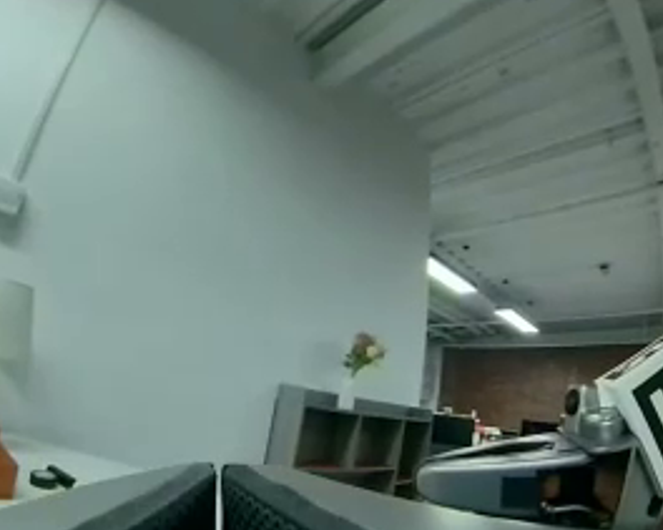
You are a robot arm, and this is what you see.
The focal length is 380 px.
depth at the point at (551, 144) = 2.38 m
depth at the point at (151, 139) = 1.09 m
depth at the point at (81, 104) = 0.93 m
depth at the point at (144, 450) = 0.93 m
